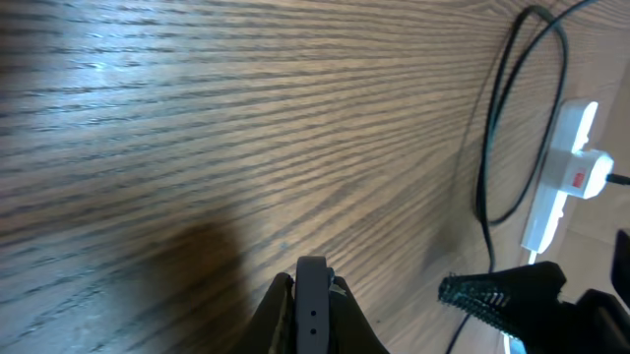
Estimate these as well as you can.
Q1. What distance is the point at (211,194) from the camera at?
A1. It's roughly 10.7 centimetres from the lens.

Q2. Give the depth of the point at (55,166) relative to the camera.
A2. The camera is 7.7 centimetres from the point at (55,166).

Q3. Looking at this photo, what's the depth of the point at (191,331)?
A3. Close to 11.9 centimetres.

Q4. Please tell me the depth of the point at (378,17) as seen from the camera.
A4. Looks like 13.4 centimetres.

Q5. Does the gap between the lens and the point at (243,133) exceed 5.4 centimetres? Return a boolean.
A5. True

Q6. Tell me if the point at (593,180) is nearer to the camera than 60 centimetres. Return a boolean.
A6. True

